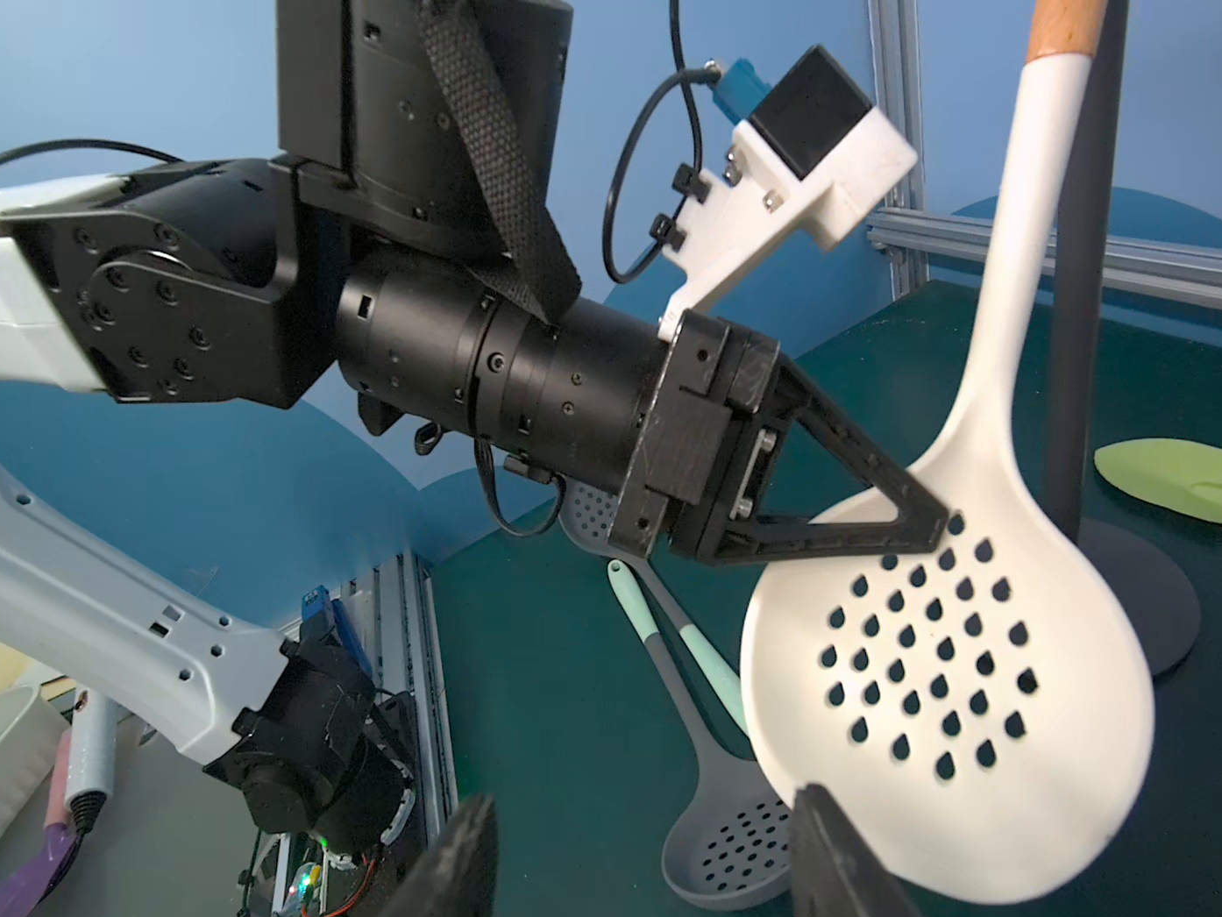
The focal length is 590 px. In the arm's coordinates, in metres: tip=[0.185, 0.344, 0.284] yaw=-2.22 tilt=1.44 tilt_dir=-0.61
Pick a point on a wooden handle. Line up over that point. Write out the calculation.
Wooden handle: at (1076, 34)
Spot straight below the gripper: below the picture
Offset right in the picture ≈ 0.147 m
Offset up in the picture ≈ 0.158 m
Picture right, in the arm's axes = (cos(yaw), sin(yaw)) = (cos(-2.22), sin(-2.22)) = (-0.605, -0.797)
Picture up, in the arm's axes = (-sin(yaw), cos(yaw)) = (0.797, -0.605)
Move = offset right × picture right + offset up × picture up = 0.147 × (-0.605, -0.797) + 0.158 × (0.797, -0.605) = (0.037, -0.213) m
Goal = tip + move = (0.185, 0.344) + (0.037, -0.213) = (0.222, 0.131) m
Distance to move = √(0.037² + (-0.213)²) = 0.216 m
Lined up before the move (within 0.02 m)? 0.216 ≥ 0.02, so no
